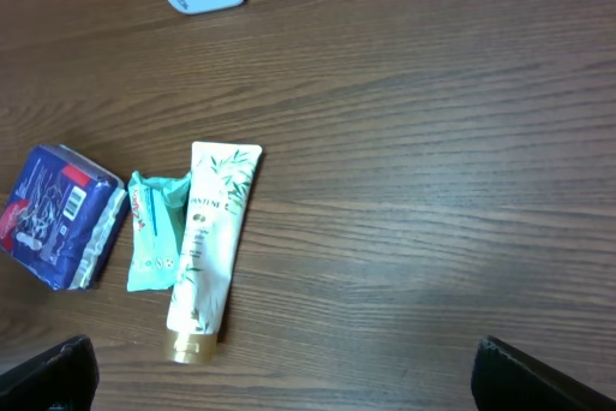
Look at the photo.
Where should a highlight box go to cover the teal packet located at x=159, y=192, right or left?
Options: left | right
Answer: left
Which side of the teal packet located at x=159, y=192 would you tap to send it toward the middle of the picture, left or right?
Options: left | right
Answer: left
